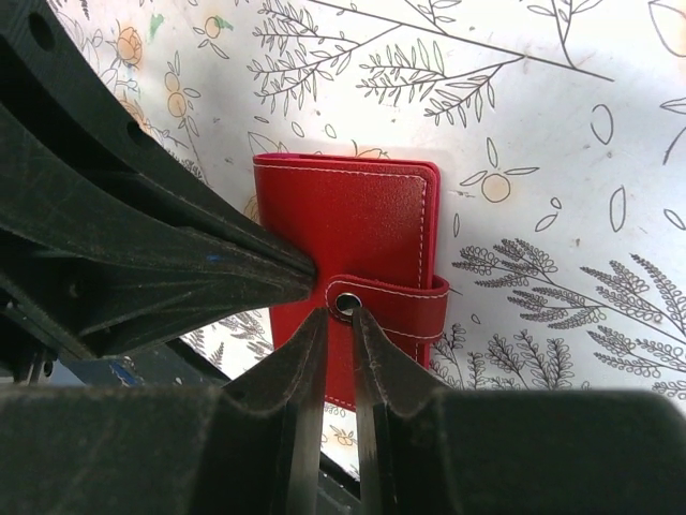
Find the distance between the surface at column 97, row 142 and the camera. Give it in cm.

10.5 centimeters

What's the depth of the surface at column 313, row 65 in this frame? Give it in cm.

15.5 centimeters

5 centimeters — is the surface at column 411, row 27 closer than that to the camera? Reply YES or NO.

NO

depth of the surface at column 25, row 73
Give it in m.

0.090 meters

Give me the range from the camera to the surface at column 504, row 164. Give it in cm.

13.2 centimeters

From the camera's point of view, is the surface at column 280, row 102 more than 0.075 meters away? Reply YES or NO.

YES

